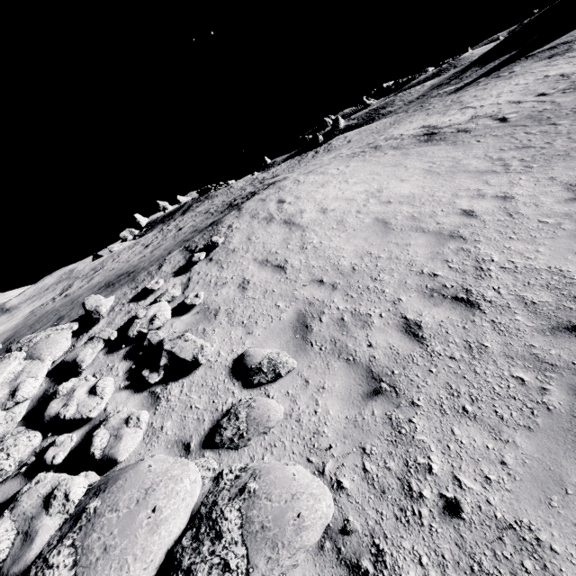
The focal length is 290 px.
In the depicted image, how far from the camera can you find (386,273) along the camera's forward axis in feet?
20.3

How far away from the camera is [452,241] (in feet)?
21.0

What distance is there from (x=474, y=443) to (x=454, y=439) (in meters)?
0.21

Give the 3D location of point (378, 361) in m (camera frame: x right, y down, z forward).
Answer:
(1.45, 1.18, 4.63)

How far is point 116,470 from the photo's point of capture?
4273mm

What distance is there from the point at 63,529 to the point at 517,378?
6.24m

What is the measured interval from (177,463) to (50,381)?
4742 mm

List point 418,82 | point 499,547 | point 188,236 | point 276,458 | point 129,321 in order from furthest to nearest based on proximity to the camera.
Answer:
point 418,82 → point 188,236 → point 129,321 → point 276,458 → point 499,547

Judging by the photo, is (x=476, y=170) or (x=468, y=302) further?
(x=476, y=170)

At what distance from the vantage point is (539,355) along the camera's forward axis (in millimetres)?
3916

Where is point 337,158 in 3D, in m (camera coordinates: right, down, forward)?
(3.47, -8.98, 20.03)

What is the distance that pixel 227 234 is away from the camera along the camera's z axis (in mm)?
10539

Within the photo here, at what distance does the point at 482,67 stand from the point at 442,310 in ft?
150

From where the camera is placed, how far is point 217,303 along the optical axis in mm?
7219

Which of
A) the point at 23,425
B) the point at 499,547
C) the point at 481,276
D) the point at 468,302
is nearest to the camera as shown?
the point at 499,547

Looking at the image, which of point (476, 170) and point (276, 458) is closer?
point (276, 458)

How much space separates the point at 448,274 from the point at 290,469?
4.48 m

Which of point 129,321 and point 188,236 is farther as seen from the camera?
point 188,236

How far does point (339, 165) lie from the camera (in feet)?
52.5

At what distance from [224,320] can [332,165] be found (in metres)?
13.3

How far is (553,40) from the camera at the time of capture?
2728 centimetres

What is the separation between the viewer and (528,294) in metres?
4.70

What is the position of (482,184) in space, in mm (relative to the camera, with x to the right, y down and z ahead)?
(5550, -2961, 8203)
